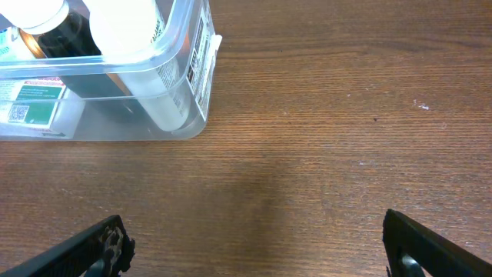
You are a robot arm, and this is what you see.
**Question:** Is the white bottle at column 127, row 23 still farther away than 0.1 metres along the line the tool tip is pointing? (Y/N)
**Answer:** N

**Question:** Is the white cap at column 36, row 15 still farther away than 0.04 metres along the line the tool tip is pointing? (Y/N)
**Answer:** Y

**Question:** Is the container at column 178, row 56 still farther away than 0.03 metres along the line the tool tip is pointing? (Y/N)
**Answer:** Y

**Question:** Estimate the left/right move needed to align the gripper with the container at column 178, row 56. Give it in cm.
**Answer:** left 3.4 centimetres

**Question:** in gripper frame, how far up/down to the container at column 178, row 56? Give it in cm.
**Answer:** up 5.6 centimetres

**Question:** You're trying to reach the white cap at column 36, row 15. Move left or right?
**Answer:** left

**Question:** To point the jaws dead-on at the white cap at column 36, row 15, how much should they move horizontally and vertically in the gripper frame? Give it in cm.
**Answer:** left 11.0 centimetres, up 7.5 centimetres

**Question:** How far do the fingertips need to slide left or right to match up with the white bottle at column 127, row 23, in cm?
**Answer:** left 6.0 centimetres

